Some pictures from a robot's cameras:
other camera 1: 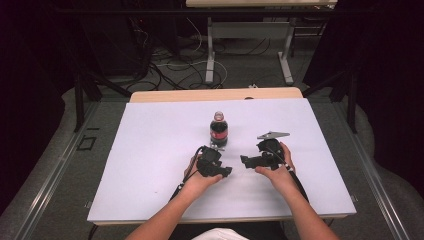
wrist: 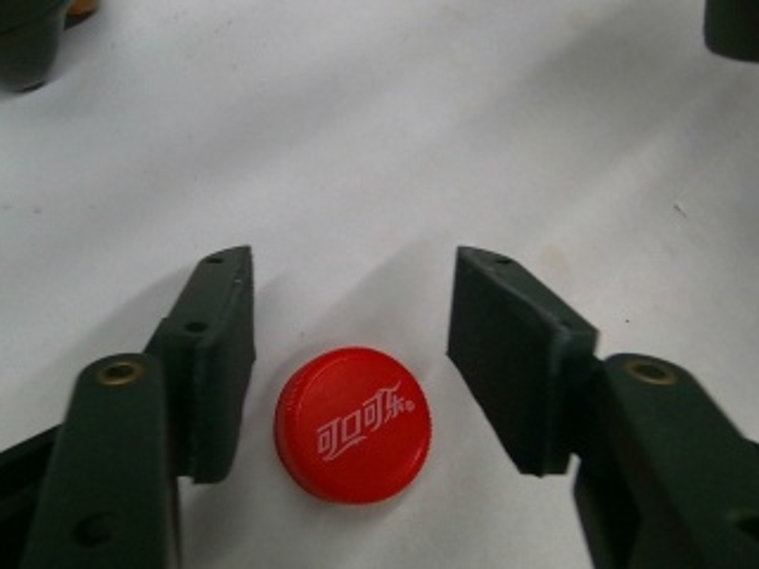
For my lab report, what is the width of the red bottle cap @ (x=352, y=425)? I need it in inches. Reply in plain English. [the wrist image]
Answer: It measures about 1.3 inches.
